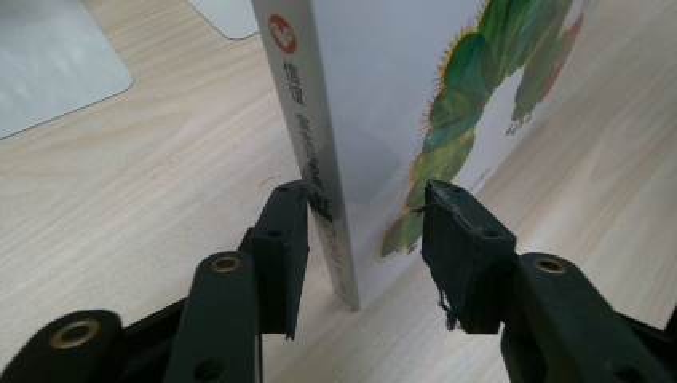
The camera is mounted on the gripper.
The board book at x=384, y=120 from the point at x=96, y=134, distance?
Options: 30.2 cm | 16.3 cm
16.3 cm

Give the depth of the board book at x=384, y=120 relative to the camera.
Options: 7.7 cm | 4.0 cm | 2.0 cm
7.7 cm

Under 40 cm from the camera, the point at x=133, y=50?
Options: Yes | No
Yes

